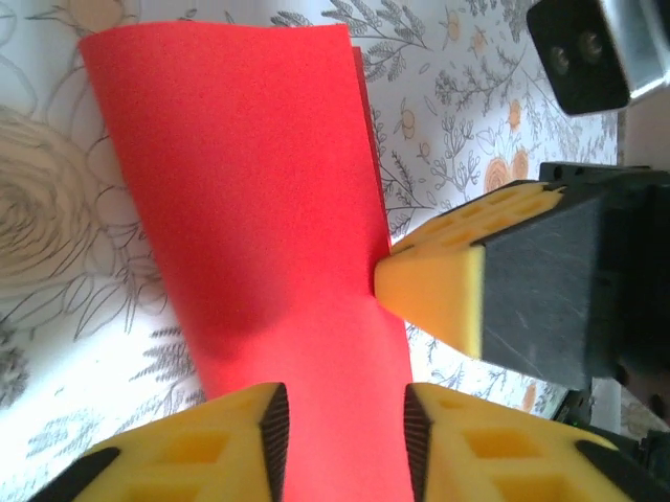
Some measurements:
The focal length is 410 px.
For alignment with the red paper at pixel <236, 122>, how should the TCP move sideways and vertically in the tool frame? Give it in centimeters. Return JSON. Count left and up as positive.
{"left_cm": 2.8, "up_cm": 5.6}
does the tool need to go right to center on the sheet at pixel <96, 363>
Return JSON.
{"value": false}
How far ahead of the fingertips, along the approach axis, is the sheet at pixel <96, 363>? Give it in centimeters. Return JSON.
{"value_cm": 1.6}
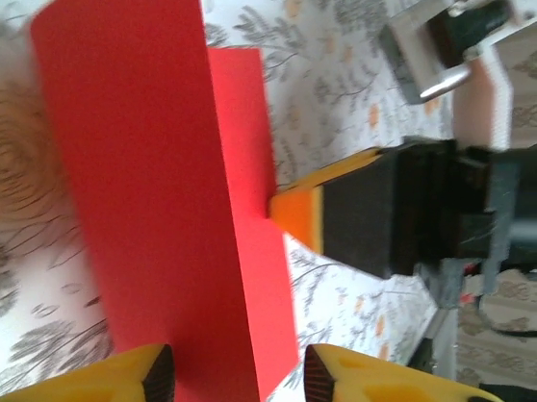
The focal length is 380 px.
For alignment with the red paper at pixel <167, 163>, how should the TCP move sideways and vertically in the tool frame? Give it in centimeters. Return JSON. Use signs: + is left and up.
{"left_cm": 1.7, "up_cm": 4.7}
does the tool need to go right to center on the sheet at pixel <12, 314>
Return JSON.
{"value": false}
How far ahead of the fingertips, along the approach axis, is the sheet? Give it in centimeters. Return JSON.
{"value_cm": 2.1}
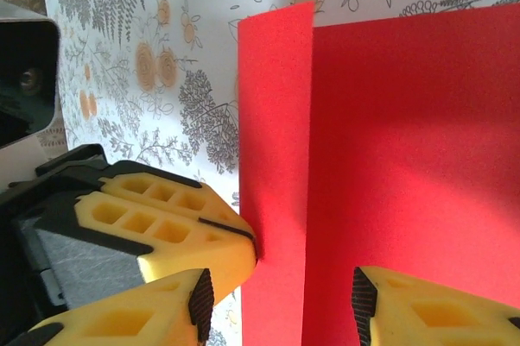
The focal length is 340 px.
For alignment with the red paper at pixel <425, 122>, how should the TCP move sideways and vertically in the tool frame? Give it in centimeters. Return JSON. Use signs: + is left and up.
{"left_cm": -5.0, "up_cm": 3.2}
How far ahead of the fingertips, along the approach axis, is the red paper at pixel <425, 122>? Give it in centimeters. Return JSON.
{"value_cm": 4.1}
